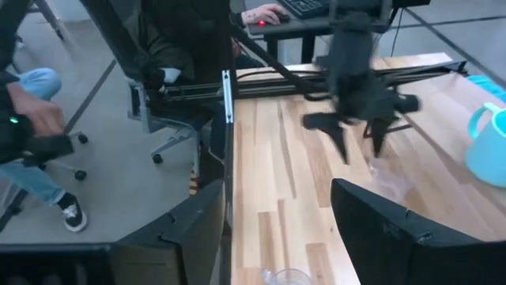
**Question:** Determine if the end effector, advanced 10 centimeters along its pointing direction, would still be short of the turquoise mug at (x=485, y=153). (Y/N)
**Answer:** Y

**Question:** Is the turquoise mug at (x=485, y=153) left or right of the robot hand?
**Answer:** right

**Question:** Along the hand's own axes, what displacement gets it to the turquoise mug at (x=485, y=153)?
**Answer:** right by 32.0 centimeters, down by 8.6 centimeters, forward by 24.0 centimeters

